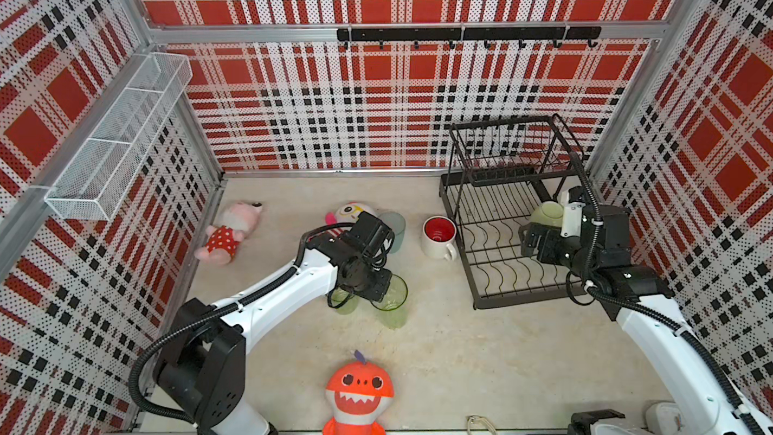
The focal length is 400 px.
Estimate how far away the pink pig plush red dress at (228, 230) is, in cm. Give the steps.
Real size: about 18.4 cm
Opposite edges: (208, 260), (248, 201)
Apparent size = sqrt((248 - 208)^2 + (260 - 201)^2) = 71 px
Distance = focal length * real size / apparent size = 400 * 18.4 / 71 = 103.7 cm
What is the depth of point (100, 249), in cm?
77.2
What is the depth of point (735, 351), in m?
0.77
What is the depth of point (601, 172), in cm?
122.2
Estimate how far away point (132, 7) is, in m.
0.85
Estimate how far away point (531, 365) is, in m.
0.86
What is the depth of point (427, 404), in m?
0.82
